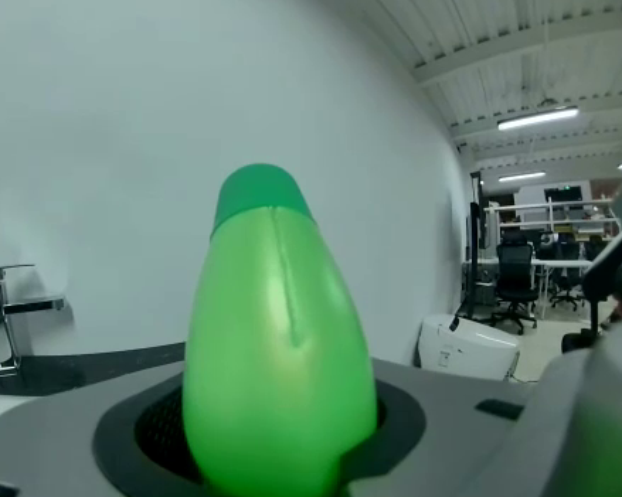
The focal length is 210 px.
### The point at (106, 208) is less than 60 cm from camera, true? Yes or no?
yes

### Please verify whether the lens is less than 24 cm from the point at (129, 256). Yes or no?
no

### whats closer to the camera the point at (140, 360) or the point at (194, 186)
Answer in a sentence.
The nearer to the camera, of the point at (140, 360) and the point at (194, 186), is the point at (140, 360).

### What depth would a depth sensor at the camera report for the point at (397, 122)? Answer in cm. Answer in a sentence.
The camera sees the point at (397, 122) at a depth of 134 cm.

### Depth estimate for the point at (362, 224), please. Answer in cm. Answer in a sentence.
The estimated depth of the point at (362, 224) from the camera is 91 cm.

### Give me the direct distance from the point at (129, 256) to the point at (194, 186). Answer in cm. Answer in a sentence.
Measured point to point, the point at (129, 256) and the point at (194, 186) are 21 cm apart.

### Give me the direct distance from the point at (106, 208) to the point at (362, 224). Answer in cm. Answer in a sentence.
As the crow flies, the point at (106, 208) to the point at (362, 224) is 87 cm.

